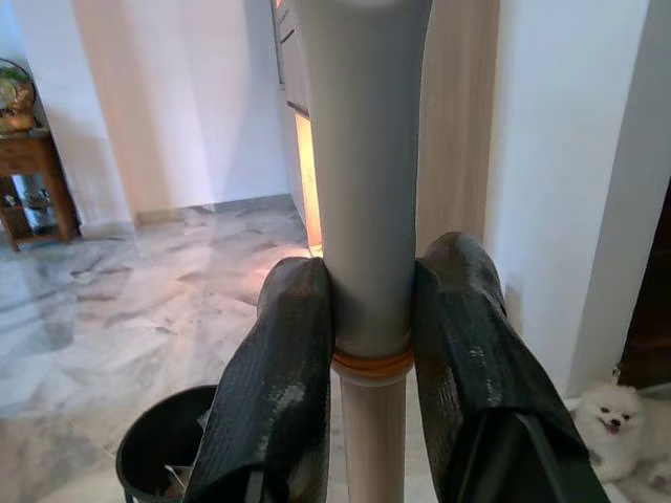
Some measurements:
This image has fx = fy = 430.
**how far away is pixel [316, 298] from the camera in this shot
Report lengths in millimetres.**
82

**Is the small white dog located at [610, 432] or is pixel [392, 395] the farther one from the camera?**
small white dog located at [610, 432]

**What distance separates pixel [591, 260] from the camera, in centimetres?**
95

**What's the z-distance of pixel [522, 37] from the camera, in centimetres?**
106

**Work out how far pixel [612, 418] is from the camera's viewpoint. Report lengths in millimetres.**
1028

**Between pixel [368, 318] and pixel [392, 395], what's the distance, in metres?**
0.03

